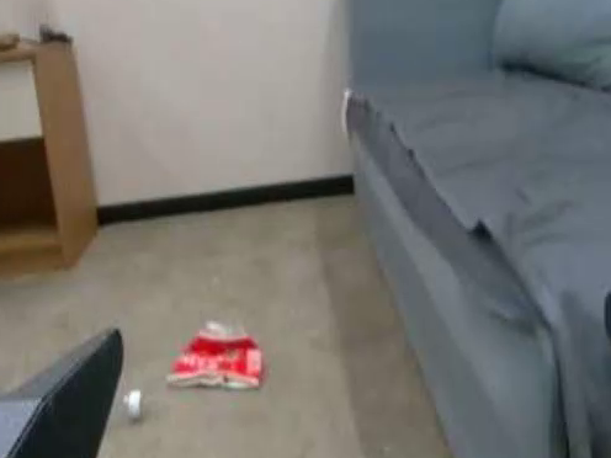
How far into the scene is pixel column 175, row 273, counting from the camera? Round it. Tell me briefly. From the lens, pixel column 175, row 273 is about 153 centimetres away.
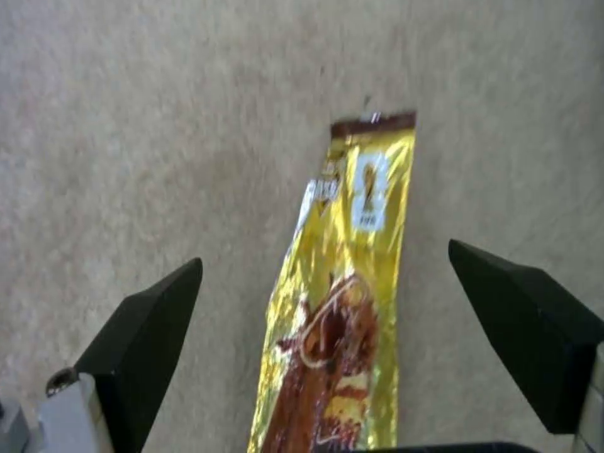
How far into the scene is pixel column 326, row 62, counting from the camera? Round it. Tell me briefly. From the lens, pixel column 326, row 62 is about 19 centimetres away.
